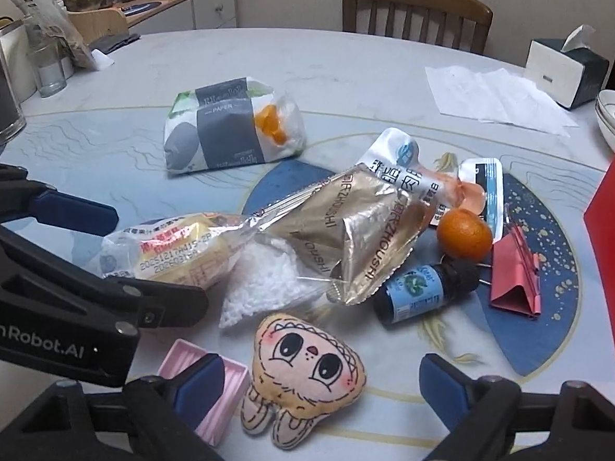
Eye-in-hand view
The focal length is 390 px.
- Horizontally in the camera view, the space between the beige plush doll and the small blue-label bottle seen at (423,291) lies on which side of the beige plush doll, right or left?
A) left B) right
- B
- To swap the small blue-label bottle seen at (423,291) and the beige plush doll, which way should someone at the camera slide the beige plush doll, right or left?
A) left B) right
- B
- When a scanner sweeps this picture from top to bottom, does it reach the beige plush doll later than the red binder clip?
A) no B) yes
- B
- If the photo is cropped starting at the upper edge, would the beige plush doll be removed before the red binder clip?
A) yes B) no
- B
